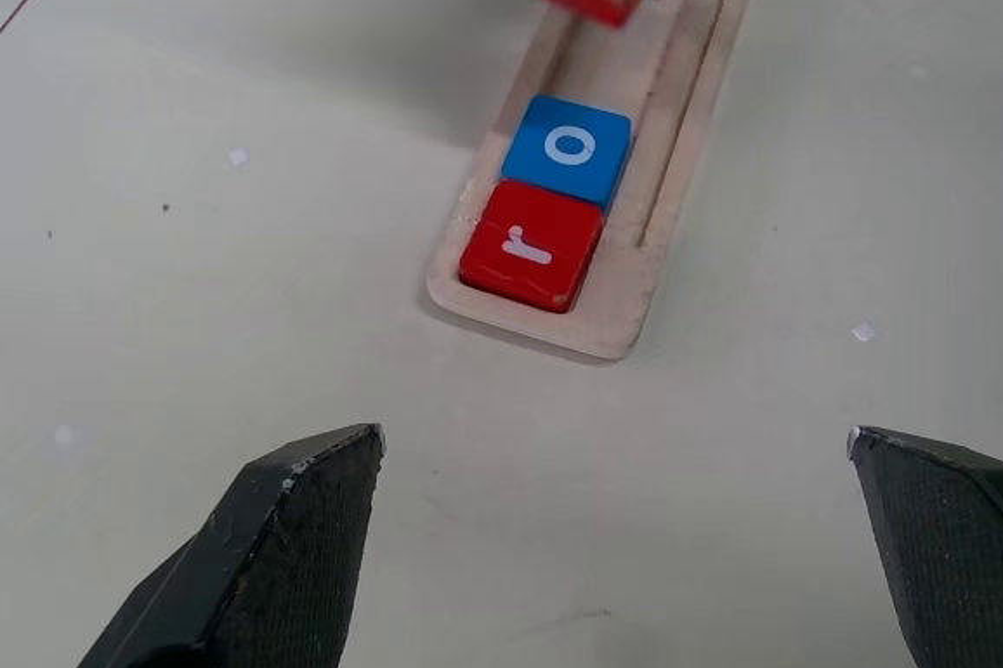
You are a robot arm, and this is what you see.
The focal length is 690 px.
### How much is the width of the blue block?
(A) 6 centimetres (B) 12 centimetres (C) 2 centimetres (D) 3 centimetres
(D) 3 centimetres

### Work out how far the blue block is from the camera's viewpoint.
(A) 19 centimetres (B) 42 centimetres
(A) 19 centimetres

